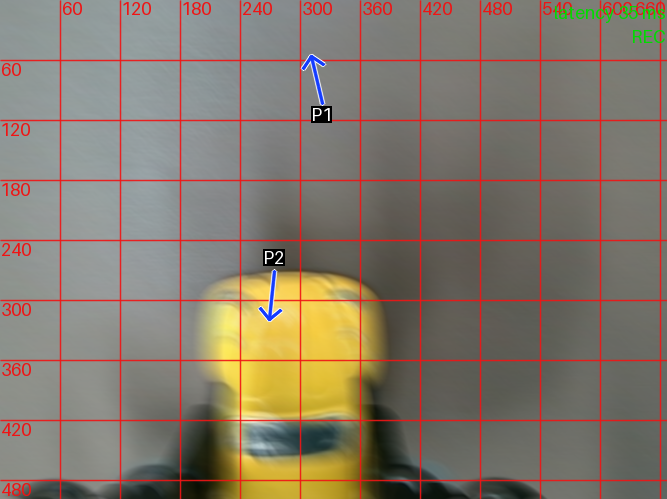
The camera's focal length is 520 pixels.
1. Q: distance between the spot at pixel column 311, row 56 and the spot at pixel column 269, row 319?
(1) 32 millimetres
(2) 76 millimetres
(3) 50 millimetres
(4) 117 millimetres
2
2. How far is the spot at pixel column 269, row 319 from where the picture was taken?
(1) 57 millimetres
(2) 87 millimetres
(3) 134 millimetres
3
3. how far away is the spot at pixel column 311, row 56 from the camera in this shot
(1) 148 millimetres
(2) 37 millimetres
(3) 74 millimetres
1
